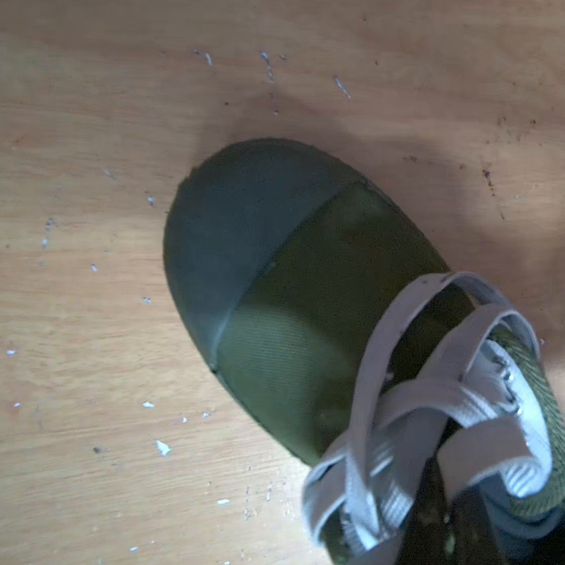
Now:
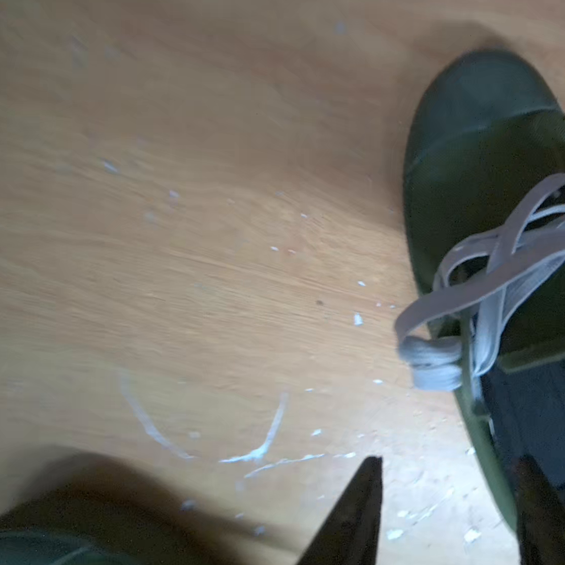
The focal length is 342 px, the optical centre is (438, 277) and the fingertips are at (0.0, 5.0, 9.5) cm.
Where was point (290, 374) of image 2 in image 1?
[97, 544]
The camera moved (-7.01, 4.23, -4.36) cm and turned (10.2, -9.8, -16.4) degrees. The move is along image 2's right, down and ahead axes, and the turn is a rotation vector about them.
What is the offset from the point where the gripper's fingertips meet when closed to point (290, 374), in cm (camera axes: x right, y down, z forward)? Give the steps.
In image 1: (97, 544)
Lens distortion: small
Corrected for the turn = (97, 544) rotated by (-10.2, 9.8, 16.4) degrees = (101, 497)
Shift in x = 101 - 290 = -189 px
Pixels from centre = 101 - 438 = -337 px
Depth = (focal length × move right - pixels from centre × move ahead) / shift = (342 × (-7.01) - (-337) × (-4.36)) / (-189) = (-2397.42 - 1469.32) / (-189) = -3866.74 / (-189) = 20.5 cm
Right of the camera ≈ -8.9 cm
Down from the camera ≈ 5.4 cm
From the fingertips = (right, down, depth) - fingertips = (-8.9, 5.4, 20.5) - (0.0, 5.0, 9.5) = (-8.9, 0.4, 11.0) cm
Between the fingers? no
